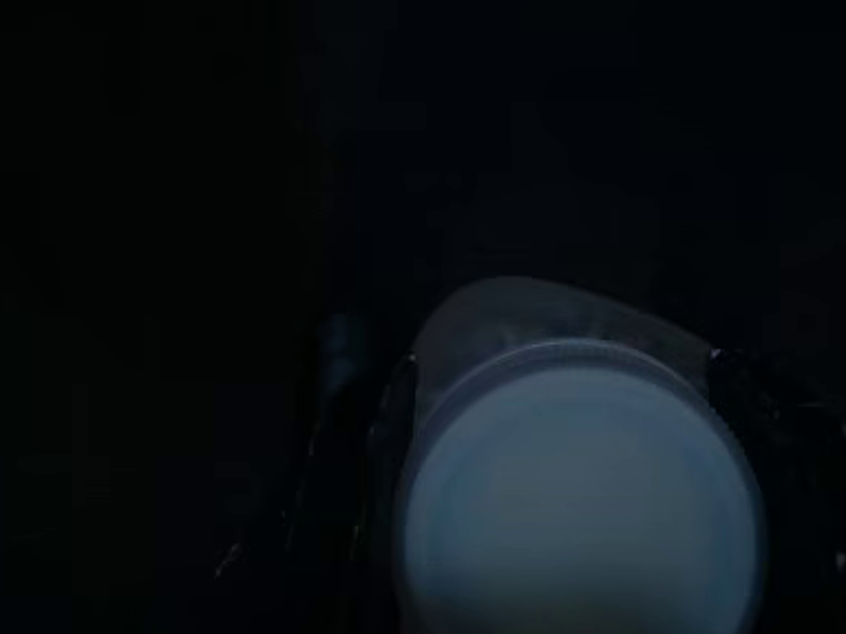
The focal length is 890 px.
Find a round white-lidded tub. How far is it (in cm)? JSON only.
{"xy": [582, 553], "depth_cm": 7.9}
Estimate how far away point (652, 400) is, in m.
0.080
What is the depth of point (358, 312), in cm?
59.1
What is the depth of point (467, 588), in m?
0.078
